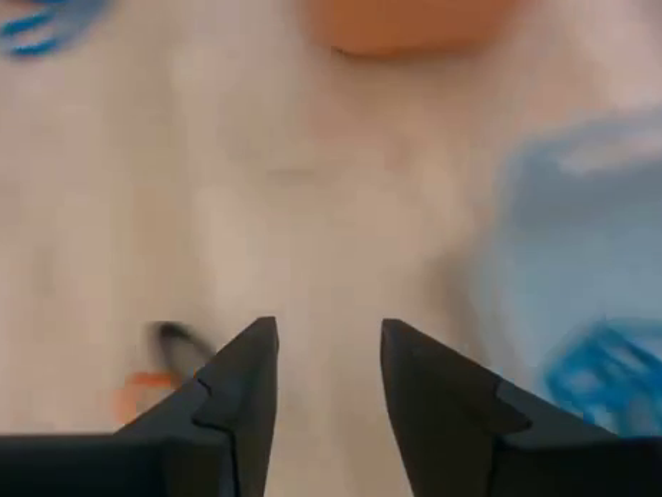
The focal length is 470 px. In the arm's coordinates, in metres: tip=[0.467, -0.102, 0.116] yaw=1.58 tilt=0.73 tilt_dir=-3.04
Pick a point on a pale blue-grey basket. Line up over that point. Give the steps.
Pale blue-grey basket: at (629, 215)
Spot straight below the gripper: (330, 389)
Offset right in the image ≈ 0.154 m
Offset up in the image ≈ 0.084 m
Image right, in the arm's axes = (cos(yaw), sin(yaw)) = (cos(1.58), sin(1.58)) = (-0.009, 1.000)
Image up, in the arm's axes = (-sin(yaw), cos(yaw)) = (-1.000, -0.009)
Move = offset right × image right + offset up × image up = 0.154 × (-0.009, 1.000) + 0.084 × (-1.000, -0.009) = (-0.085, 0.153) m
Goal = tip + move = (0.467, -0.102) + (-0.085, 0.153) = (0.382, 0.051) m
Distance to move = √((-0.085)² + 0.153²) = 0.175 m
Lined up before the move (within 0.02 m)? 0.175 ≥ 0.02, so no
